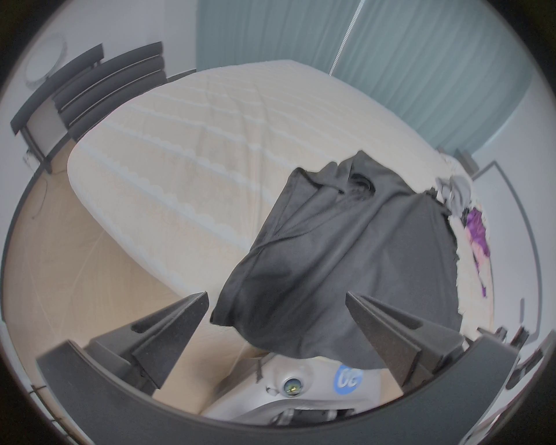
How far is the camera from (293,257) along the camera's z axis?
0.545ft

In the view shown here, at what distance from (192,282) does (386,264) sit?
0.262 metres

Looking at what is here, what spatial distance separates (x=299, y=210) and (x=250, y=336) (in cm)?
15.8

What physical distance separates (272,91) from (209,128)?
276 millimetres

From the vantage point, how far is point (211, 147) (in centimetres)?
21.3

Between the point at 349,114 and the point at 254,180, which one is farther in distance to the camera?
the point at 349,114

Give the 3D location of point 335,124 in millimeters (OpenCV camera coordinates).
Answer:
(156, -265, 348)

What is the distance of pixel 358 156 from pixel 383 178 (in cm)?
7.7

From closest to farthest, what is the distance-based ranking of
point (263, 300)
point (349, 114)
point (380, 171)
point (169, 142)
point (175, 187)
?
1. point (263, 300)
2. point (175, 187)
3. point (169, 142)
4. point (380, 171)
5. point (349, 114)

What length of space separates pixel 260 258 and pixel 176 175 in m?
0.162

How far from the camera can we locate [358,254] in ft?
0.612

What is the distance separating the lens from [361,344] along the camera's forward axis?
142 millimetres

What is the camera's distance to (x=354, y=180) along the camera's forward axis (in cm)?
25.1

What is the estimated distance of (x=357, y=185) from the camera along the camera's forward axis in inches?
9.78

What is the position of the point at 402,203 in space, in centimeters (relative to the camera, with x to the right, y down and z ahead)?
(27.1, -4.2, 26.8)

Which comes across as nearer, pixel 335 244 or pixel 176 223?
pixel 176 223

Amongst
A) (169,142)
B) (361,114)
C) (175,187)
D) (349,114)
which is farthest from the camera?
(361,114)

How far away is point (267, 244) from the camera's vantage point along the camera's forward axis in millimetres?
168

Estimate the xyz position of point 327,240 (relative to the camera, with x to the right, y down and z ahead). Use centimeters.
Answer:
(6.4, 2.3, 18.5)

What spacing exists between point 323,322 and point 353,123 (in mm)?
525

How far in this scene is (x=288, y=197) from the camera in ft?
0.670

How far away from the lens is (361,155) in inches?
11.43

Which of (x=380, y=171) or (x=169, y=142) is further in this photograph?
(x=380, y=171)
